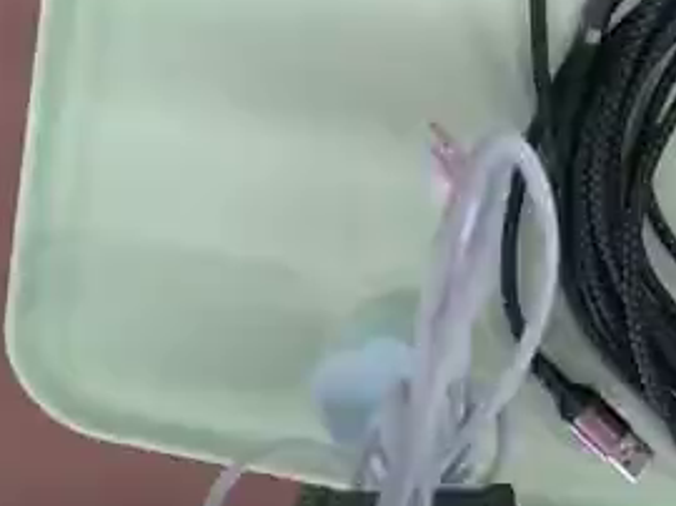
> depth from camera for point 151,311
12.5 inches
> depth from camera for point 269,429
12.8 inches
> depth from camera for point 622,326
11.2 inches
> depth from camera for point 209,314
12.4 inches
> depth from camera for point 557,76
10.9 inches
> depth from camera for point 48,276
12.5 inches
